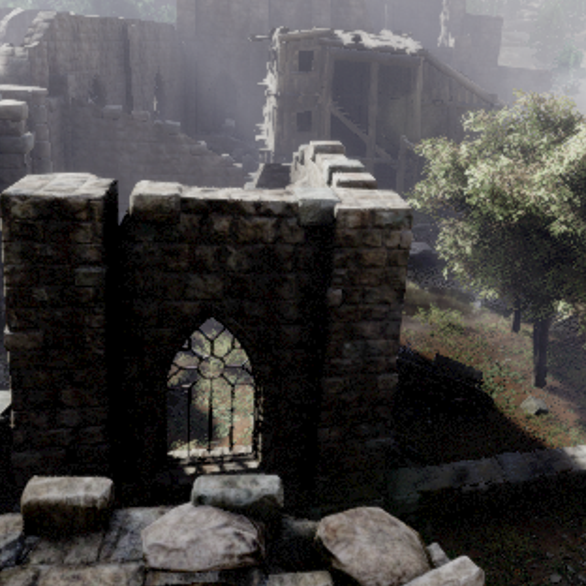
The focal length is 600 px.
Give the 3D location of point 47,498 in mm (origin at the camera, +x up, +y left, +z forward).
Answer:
(-1174, 1395, 4100)

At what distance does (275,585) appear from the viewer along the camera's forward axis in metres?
3.89

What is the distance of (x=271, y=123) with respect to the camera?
30770 mm

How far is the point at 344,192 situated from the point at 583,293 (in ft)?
22.8

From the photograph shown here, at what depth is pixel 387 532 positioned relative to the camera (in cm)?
427

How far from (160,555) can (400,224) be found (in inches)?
270

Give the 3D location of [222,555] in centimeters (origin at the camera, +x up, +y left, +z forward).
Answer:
(-148, 36, 386)

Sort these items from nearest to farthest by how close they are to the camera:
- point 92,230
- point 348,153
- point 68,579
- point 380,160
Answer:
1. point 68,579
2. point 92,230
3. point 380,160
4. point 348,153

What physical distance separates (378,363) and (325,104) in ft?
66.0

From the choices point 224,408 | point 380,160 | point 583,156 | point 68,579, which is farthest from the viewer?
point 380,160

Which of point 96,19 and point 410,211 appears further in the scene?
point 96,19

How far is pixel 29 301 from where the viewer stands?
964 cm

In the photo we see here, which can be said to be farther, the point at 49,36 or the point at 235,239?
the point at 49,36

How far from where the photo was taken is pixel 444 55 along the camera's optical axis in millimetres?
40057

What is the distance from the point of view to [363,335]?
1049 centimetres

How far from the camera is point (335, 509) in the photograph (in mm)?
11843

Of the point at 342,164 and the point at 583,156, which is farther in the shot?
the point at 583,156

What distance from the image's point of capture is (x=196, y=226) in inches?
385

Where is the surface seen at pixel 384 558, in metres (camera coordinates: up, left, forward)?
(-1.68, -0.62, 4.08)

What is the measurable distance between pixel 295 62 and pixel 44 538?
26.3 m

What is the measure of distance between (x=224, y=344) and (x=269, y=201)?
9.00 metres

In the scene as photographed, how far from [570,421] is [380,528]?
1371 centimetres

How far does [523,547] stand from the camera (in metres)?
12.0
